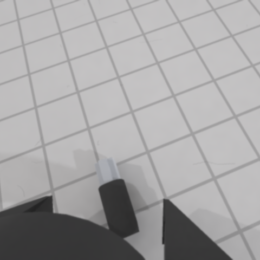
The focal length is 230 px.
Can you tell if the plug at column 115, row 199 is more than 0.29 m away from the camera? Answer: Nope
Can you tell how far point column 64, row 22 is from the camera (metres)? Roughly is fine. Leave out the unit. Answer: 0.21
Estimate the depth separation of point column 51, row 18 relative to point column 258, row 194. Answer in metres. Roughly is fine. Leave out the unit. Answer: 0.09
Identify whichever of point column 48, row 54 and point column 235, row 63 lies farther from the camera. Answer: point column 48, row 54
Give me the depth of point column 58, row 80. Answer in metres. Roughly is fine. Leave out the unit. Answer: 0.19
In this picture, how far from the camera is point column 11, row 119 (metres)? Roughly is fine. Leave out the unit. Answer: 0.18
